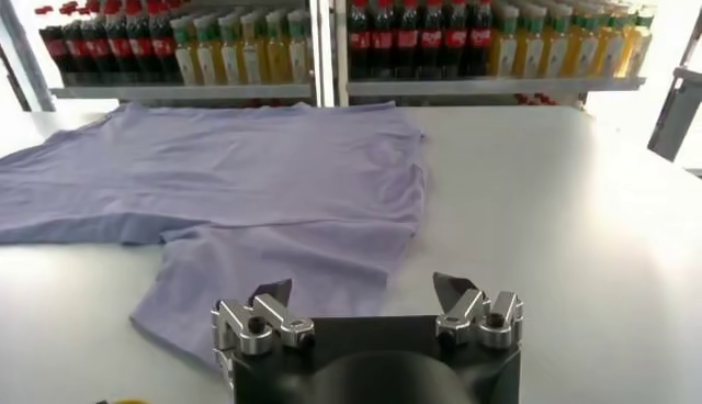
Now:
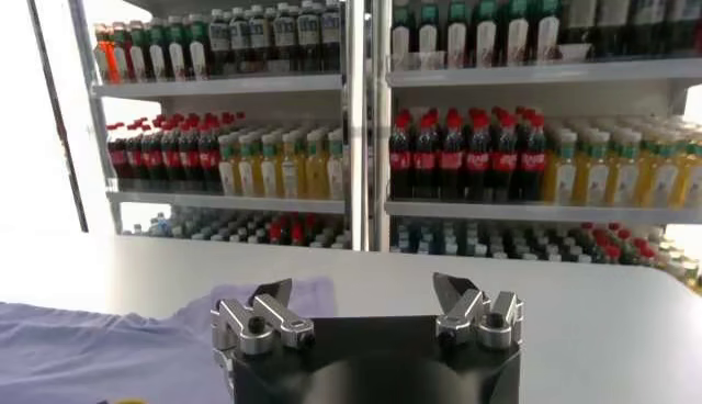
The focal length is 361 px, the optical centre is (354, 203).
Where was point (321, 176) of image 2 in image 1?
[284, 60]
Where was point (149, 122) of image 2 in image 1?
[83, 6]
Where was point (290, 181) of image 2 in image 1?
[252, 67]
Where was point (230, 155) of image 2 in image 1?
[186, 41]
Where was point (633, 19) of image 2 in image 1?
out of view
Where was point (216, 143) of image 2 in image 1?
[169, 28]
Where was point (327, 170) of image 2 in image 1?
[289, 54]
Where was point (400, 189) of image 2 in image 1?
[360, 70]
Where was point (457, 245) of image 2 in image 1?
hidden
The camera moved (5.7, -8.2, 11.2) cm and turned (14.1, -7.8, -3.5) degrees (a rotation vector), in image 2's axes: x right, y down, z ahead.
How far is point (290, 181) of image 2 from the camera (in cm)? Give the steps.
Same point in image 1: (252, 67)
Lens distortion: small
Corrected for the turn = (252, 67) rotated by (-14.1, 7.8, 3.5) degrees = (313, 160)
Parallax in x = 313 - 290 = 23 px
Pixels from centre = 313 - 354 = -41 px
Depth = (focal length · move right - pixels from centre · move ahead) / parallax = (361 · 5.7 - (-41) · 11.2) / 23 = (2057.7 - (-459.2)) / 23 = 2516.9 / 23 = 109.4 cm
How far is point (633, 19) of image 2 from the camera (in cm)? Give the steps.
Same point in image 1: out of view, so can't triangulate
Estimated depth ≈ 84.9 cm
